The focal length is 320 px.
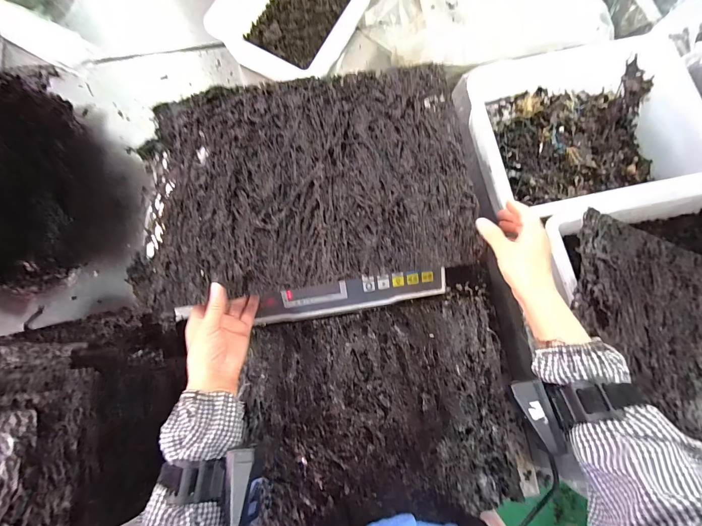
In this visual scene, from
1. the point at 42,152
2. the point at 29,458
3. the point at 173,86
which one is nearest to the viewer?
the point at 29,458

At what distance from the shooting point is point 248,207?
43.6 centimetres

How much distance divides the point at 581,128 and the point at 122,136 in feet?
3.208

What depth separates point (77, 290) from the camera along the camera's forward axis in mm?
685

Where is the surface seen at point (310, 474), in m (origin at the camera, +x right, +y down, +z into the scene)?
(-0.058, 0.304, 0.465)

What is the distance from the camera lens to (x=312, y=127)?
0.464 meters

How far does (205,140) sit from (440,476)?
1.942ft

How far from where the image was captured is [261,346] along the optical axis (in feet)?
1.622

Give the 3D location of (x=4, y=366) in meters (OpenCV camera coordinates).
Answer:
(-0.417, 0.124, 0.390)

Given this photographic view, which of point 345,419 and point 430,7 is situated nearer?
point 345,419

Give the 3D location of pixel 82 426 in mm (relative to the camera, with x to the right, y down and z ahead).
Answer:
(-285, 174, 345)

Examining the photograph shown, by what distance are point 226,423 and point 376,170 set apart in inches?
14.09

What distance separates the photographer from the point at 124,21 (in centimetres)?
95.8

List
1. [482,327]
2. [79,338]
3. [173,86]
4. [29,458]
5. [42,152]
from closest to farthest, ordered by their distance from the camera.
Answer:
[29,458], [482,327], [79,338], [42,152], [173,86]

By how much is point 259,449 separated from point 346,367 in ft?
0.549

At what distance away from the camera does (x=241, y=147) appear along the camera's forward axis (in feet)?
1.485

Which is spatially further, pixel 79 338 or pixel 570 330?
pixel 79 338

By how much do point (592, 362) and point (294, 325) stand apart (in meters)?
0.374

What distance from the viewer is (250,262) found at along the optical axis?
1.384 feet

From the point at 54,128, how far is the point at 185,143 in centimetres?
42.9

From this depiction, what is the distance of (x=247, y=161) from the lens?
17.75 inches

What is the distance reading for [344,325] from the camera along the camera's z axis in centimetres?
52.0

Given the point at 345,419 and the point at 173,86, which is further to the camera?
the point at 173,86
